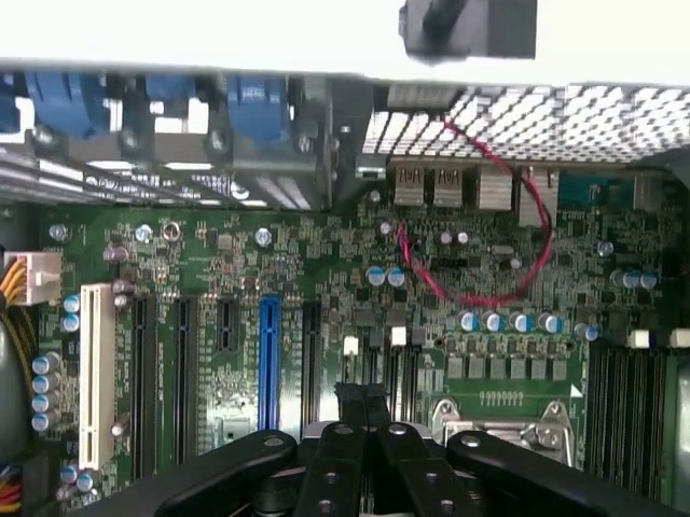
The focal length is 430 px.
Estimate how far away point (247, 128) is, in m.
0.090
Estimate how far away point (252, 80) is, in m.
0.083
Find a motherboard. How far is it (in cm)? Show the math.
Location: (245, 311)
Edges: (62, 356), (679, 310)
Span in pixels = √((679 − 62)² + (356 − 310)²) = 619 px
True span ≈ 30.8 cm
Distance from the camera = focal length × true span ÷ span in pixels = 430 × 30.8 ÷ 619 = 21.4 cm
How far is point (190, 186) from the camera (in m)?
0.143
